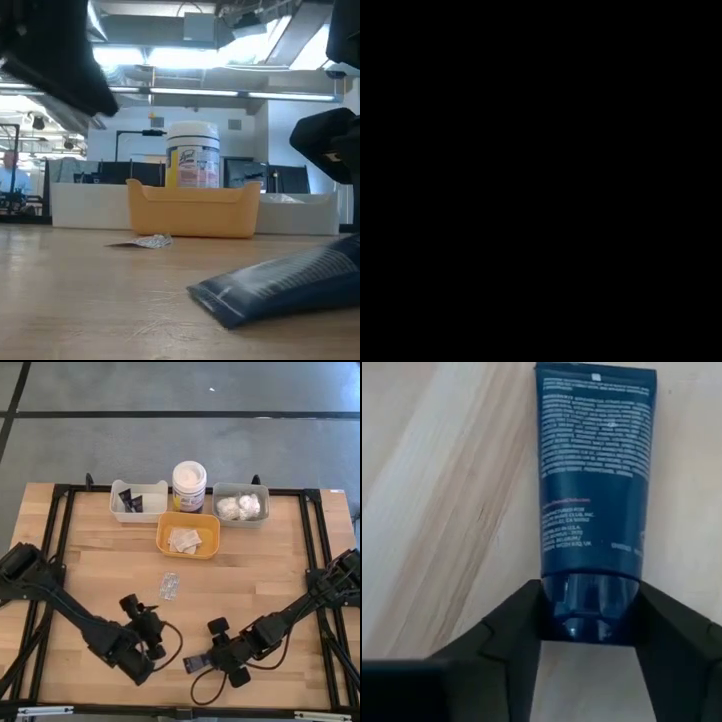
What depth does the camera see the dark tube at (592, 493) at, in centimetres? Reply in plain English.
Looks like 9.1 cm.

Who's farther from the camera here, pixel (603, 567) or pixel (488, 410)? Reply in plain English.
That would be pixel (488, 410).

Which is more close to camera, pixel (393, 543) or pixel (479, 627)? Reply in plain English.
Should be pixel (479, 627).

